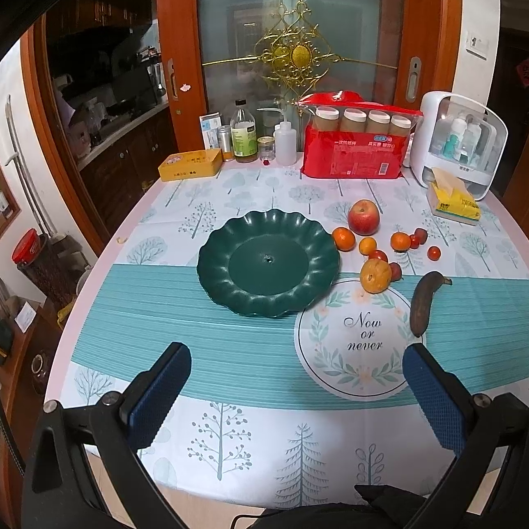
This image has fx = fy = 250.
Query: In a list sorted by decreasing x-coordinate, would an object exactly at the image centre come after or before the apple at (364, 214)?
Result: after
Query: Rotating the image by a full turn, which half holds the big round orange at (344, 238), left or right?
Result: right
Query: In which direction, right or left, would the big round orange at (344, 238) travel across the frame if it were brought toward the middle?
Result: left
